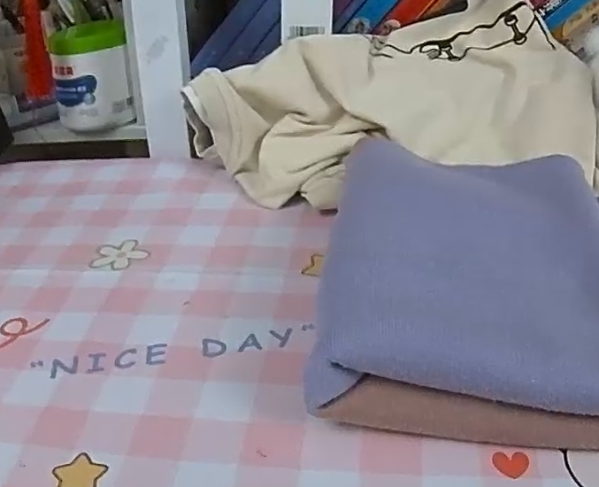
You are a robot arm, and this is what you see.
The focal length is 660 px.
**Question:** how much further is pixel (x=29, y=197) than pixel (x=104, y=311) from the cam
**Answer:** That's about 15 cm.

**Question:** Which of pixel (x=456, y=229) and pixel (x=353, y=453) is the camera farther from?
**Answer:** Pixel (x=456, y=229) is the farther one.

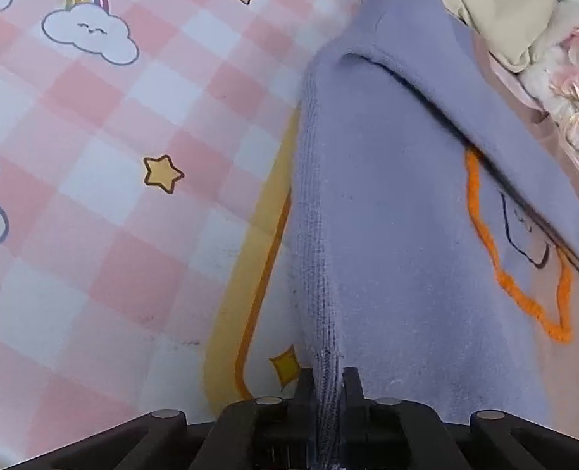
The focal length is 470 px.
**Question:** how much further is pixel (x=481, y=147) than pixel (x=146, y=330) from the cam
**Answer:** That's about 16 cm.

**Question:** Which of pixel (x=58, y=312) and pixel (x=554, y=97) is the camera farther from?
**Answer:** Pixel (x=554, y=97) is the farther one.

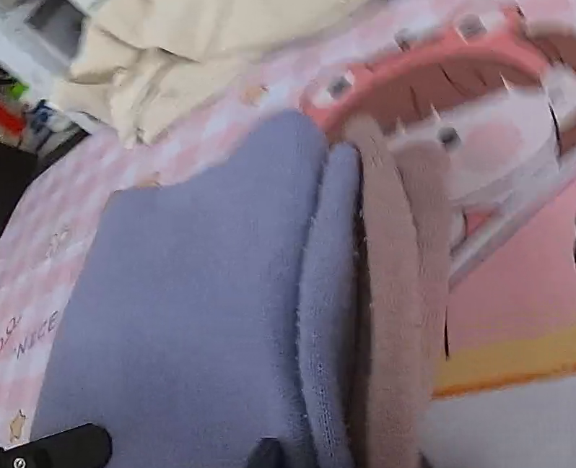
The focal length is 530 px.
**Question:** how much further is pixel (x=40, y=185) than pixel (x=404, y=81) from the cam
**Answer:** That's about 35 cm.

**Question:** Which of pixel (x=69, y=257) and pixel (x=124, y=448) is the camera farther from?
**Answer:** Pixel (x=69, y=257) is the farther one.

